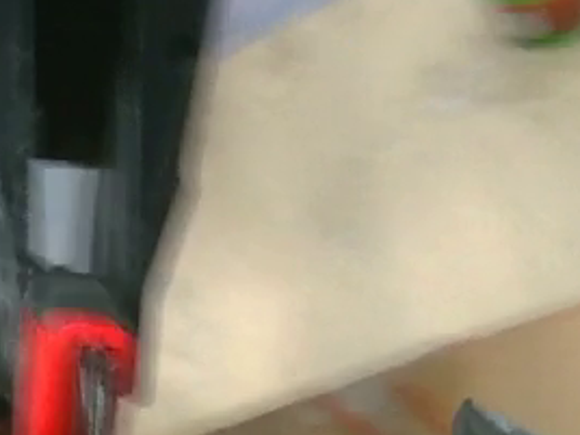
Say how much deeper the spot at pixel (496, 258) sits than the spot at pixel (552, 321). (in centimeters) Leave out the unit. 25
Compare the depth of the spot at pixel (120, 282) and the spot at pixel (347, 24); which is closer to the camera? spot at pixel (120, 282)
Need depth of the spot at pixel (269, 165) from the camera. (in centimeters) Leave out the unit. 61
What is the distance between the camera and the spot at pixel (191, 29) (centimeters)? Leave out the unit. 19
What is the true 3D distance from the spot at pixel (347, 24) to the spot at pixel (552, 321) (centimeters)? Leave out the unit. 46
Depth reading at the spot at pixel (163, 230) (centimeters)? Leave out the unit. 20
